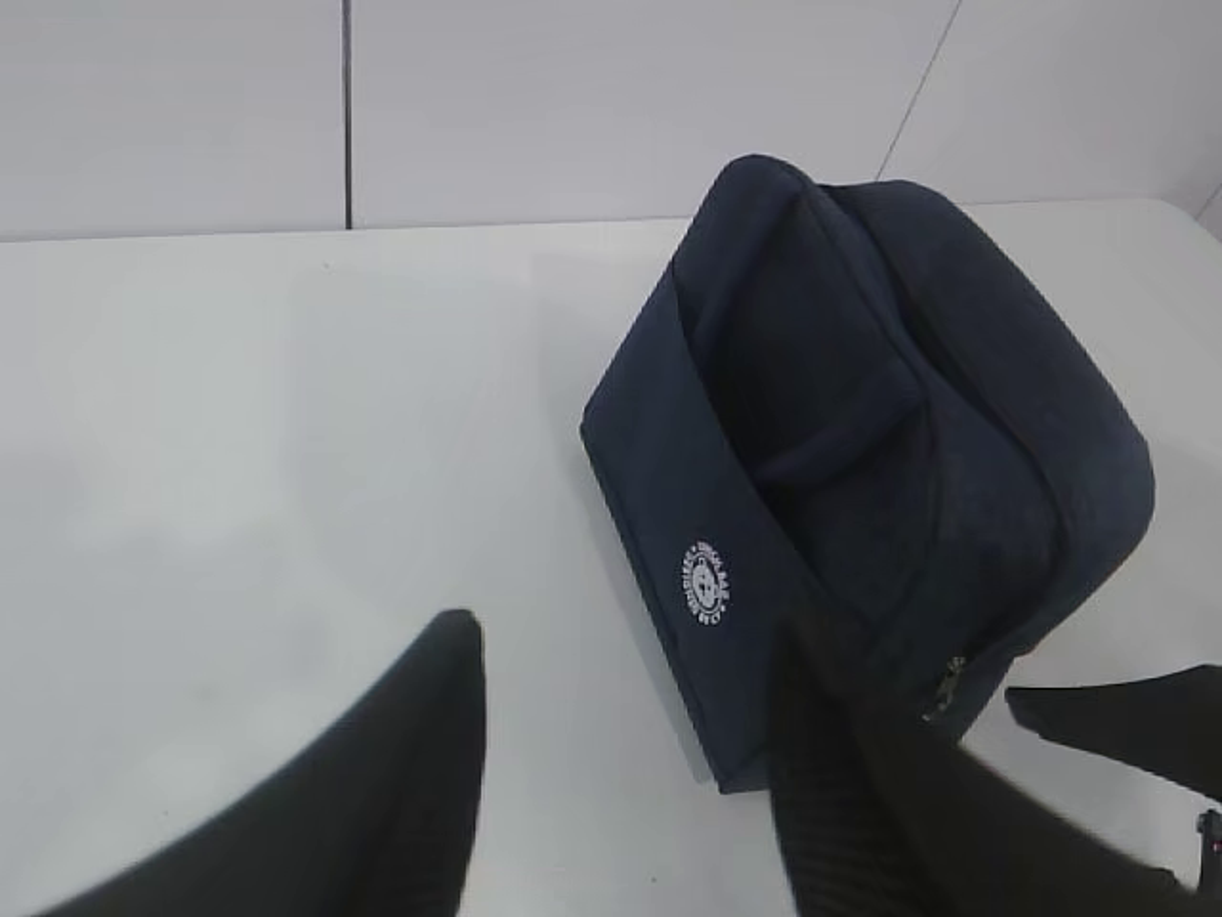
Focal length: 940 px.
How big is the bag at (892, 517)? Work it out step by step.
Real size: about 24.2 cm
Opposite edges: (753, 156), (971, 719)
Apparent size = sqrt((971 - 753)^2 + (719 - 156)^2) = 604 px
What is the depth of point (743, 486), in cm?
35.9
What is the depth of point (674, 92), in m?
0.588
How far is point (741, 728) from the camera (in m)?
0.373
